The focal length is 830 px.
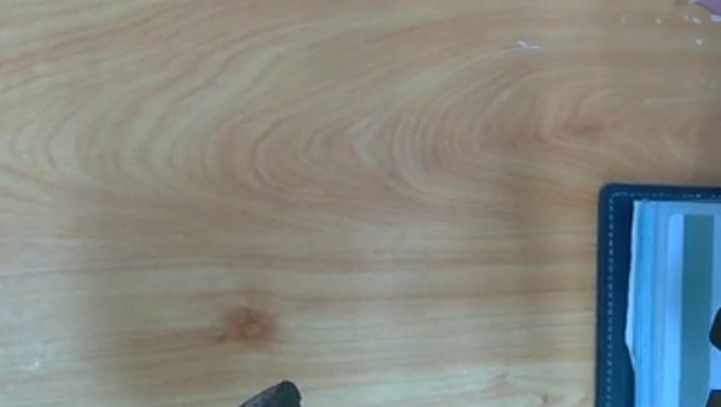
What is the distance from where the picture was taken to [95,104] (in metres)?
0.24

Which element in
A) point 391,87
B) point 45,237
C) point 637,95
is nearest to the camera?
point 45,237

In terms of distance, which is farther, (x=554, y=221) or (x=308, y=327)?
(x=554, y=221)

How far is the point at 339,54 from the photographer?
10.26 inches

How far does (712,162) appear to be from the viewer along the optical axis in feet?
0.95

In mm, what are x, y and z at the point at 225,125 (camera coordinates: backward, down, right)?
(-252, -21, -37)

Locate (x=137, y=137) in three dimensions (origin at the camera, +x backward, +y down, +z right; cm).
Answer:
(-24.6, -1.7, -5.9)

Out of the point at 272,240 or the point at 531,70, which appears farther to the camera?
the point at 531,70

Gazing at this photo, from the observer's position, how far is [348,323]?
0.841 feet

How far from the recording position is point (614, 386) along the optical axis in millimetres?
271

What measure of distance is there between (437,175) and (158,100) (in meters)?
0.08

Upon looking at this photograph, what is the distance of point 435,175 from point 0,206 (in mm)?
120

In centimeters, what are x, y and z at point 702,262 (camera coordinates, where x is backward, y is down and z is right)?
(-27.4, 1.9, 11.9)

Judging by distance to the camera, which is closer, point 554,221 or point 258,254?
point 258,254

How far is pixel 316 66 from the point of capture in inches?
10.18

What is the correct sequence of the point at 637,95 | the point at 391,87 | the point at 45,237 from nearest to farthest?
1. the point at 45,237
2. the point at 391,87
3. the point at 637,95

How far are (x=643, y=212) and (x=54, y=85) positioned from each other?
17.9 cm

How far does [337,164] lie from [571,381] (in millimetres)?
107

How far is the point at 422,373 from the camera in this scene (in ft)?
0.85

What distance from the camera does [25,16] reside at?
0.794 feet

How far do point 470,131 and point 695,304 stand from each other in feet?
0.32

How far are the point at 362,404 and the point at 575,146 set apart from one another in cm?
11.1

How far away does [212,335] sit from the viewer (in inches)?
9.73
